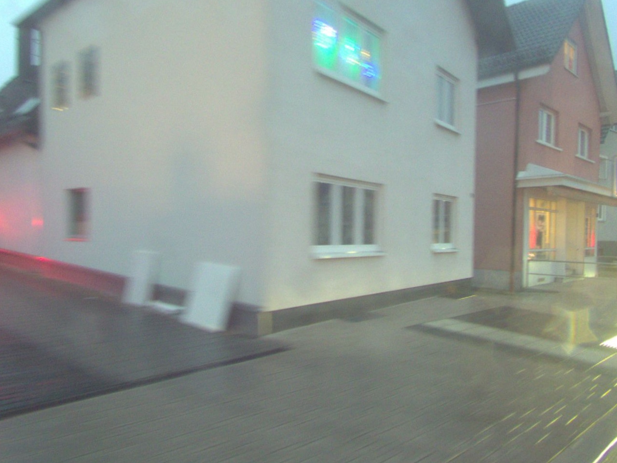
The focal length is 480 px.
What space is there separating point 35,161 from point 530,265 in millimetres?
15058

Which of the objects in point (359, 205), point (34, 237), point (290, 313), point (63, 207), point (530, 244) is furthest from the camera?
point (530, 244)

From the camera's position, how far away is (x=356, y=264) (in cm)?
846

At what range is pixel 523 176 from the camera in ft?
53.5

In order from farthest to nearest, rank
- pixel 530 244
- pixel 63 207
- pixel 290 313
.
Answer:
1. pixel 530 244
2. pixel 63 207
3. pixel 290 313

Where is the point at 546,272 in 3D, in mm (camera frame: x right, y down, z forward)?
(8061, 1354, 17668)

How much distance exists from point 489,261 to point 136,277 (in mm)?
12853

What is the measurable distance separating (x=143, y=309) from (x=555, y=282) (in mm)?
14754

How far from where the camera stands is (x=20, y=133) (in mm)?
11229

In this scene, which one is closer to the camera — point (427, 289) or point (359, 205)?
point (359, 205)

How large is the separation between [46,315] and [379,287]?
18.7ft

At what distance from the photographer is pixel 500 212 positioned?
55.8ft

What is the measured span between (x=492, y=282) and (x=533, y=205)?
8.90 feet

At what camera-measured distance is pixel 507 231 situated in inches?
665

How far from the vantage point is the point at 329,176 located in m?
7.88

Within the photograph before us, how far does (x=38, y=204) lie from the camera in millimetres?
10926

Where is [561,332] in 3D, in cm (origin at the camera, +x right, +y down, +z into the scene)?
(391, 153, 806)

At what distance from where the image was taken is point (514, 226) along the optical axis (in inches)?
660

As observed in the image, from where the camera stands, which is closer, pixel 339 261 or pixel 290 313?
pixel 290 313

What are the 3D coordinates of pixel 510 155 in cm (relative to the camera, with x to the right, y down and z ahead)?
(652, -239, 1683)

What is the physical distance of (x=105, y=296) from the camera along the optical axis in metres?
8.52

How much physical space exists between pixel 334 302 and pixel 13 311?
5.05 meters

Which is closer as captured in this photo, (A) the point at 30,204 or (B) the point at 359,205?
(B) the point at 359,205
